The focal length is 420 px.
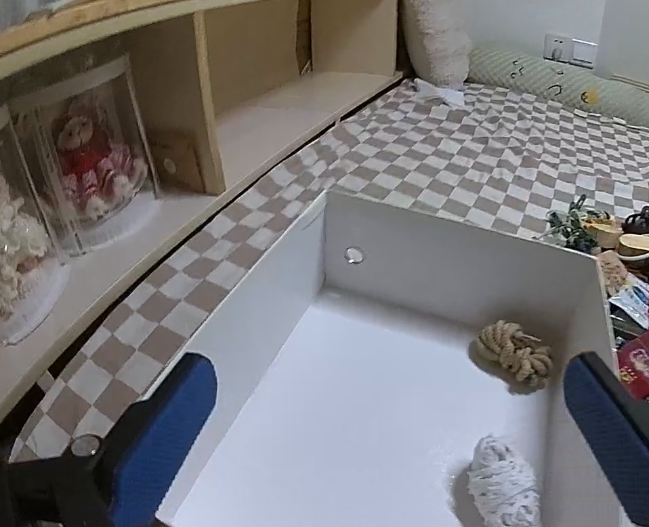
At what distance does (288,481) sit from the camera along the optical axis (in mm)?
285

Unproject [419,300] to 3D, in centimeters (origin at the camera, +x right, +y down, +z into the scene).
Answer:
(9.5, 3.8, 41.1)

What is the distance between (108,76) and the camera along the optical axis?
15.55 inches

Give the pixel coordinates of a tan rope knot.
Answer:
[513, 357]

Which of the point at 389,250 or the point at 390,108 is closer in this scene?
the point at 389,250

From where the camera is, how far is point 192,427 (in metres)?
0.102

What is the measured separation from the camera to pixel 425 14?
0.885m

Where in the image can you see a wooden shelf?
(255, 59)

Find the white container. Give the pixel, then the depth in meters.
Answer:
[281,288], 0.351 meters

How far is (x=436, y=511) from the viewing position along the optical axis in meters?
0.260

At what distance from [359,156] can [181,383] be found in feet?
2.102

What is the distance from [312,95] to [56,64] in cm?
65.0

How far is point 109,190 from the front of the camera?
0.480 m

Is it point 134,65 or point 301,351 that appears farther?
point 134,65

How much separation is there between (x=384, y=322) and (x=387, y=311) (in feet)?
0.047

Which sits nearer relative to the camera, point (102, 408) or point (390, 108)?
point (102, 408)

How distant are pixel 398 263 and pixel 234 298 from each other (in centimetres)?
18.0

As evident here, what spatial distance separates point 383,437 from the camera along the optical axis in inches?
12.36

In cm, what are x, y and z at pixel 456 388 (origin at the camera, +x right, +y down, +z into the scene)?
(11.4, 11.3, 34.7)

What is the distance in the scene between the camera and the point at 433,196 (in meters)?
0.616
